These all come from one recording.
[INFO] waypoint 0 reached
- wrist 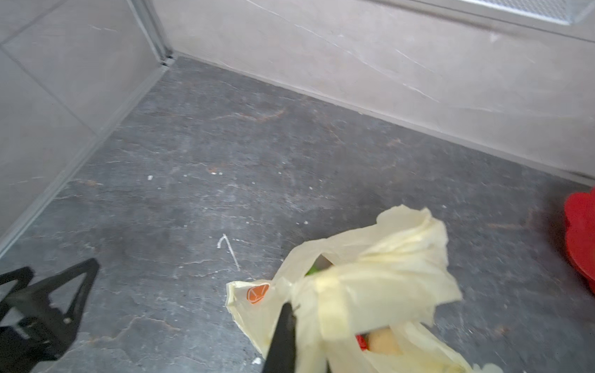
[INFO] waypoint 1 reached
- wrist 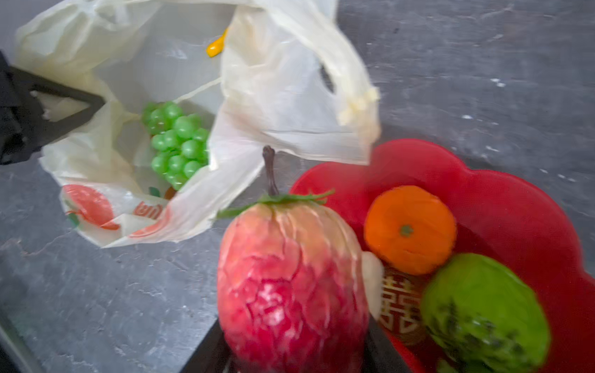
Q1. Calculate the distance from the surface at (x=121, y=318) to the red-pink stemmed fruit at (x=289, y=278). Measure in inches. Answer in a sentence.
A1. Going straight from the surface at (x=121, y=318) to the red-pink stemmed fruit at (x=289, y=278) covers 11.9 inches.

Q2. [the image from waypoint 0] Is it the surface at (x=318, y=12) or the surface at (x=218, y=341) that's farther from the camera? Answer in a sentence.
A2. Of the surface at (x=318, y=12) and the surface at (x=218, y=341), the camera is farther from the surface at (x=318, y=12).

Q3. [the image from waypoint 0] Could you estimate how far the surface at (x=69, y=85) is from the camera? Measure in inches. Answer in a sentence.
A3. The distance between the lens and the surface at (x=69, y=85) is 19.8 inches.

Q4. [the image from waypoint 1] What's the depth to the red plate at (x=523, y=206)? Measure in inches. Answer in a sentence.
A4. The distance between the lens and the red plate at (x=523, y=206) is 7.3 inches.

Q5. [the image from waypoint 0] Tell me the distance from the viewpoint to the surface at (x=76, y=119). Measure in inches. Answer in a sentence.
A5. The range from the camera to the surface at (x=76, y=119) is 21.0 inches.

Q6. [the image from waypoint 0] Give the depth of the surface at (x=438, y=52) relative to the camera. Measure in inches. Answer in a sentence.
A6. The surface at (x=438, y=52) sits 16.7 inches from the camera.

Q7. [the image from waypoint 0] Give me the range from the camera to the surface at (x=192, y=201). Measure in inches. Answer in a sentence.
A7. The image puts the surface at (x=192, y=201) at a depth of 18.1 inches.

